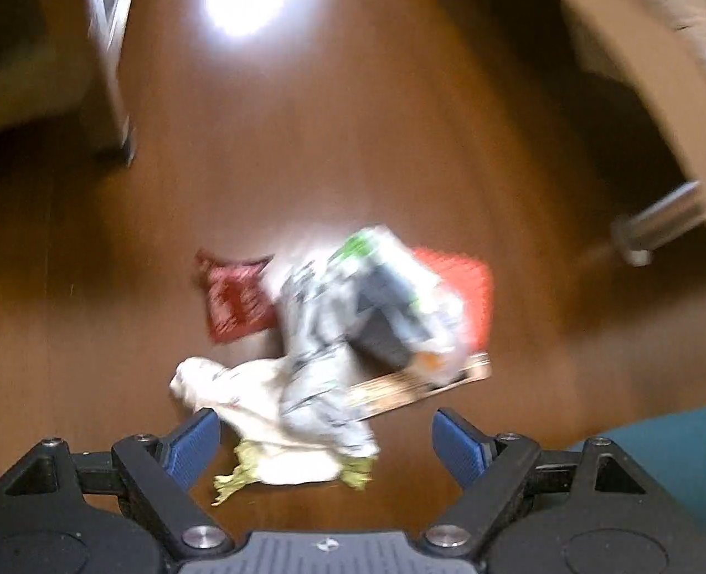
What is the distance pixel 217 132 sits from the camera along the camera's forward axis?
0.37 m

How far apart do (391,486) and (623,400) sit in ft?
0.96

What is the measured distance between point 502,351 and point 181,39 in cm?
50.1

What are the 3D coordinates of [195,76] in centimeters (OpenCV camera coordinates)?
(-16.8, -23.5, 38.9)

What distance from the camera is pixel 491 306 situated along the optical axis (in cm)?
37.5

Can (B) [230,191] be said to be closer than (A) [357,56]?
Yes

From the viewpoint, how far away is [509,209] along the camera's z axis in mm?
424

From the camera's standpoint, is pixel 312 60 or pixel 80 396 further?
pixel 312 60

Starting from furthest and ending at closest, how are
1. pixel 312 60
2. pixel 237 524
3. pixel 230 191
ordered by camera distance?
1. pixel 312 60
2. pixel 230 191
3. pixel 237 524

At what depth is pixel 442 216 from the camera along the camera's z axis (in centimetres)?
39.6

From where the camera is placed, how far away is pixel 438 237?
1.267ft

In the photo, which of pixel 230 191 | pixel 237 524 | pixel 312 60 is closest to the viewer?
pixel 237 524

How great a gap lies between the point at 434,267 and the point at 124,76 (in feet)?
1.29

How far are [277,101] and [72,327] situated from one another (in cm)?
29.6

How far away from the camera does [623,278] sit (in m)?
0.44

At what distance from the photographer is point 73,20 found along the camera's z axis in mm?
171

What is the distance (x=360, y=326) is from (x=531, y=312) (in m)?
0.20

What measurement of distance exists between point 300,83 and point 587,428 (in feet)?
1.56

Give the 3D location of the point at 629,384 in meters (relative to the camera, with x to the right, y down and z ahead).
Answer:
(0.324, 0.105, 0.392)

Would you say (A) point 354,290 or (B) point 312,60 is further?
(B) point 312,60

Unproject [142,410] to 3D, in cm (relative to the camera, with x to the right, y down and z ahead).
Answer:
(-15.6, 9.0, 26.9)

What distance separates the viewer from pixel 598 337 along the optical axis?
40.0 cm

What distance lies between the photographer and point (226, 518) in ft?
0.83
